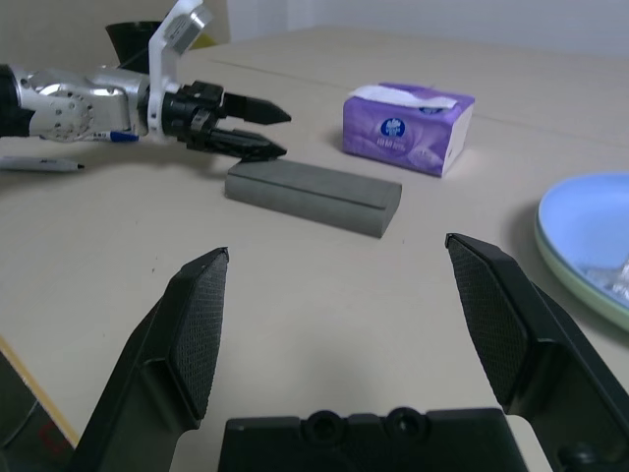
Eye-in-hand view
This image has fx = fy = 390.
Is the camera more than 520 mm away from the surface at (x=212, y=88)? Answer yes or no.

No

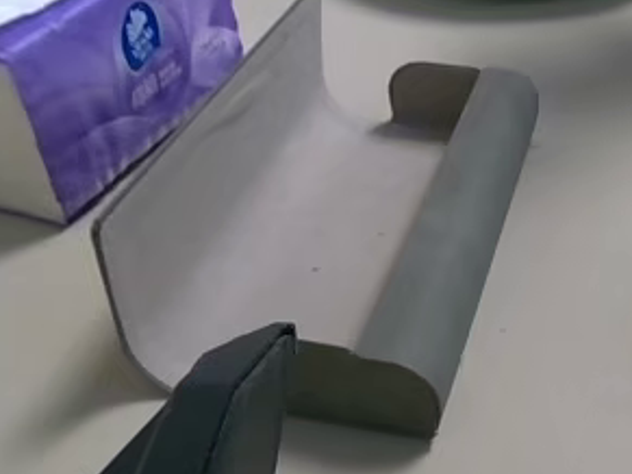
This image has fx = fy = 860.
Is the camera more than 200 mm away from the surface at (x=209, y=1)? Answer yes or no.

Yes

